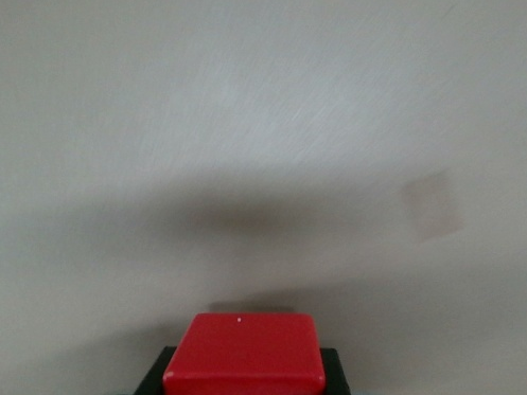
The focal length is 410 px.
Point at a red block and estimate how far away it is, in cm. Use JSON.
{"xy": [244, 378], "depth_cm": 12.3}
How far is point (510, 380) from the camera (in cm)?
19.4
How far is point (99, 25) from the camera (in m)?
0.167
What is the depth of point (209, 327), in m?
0.151
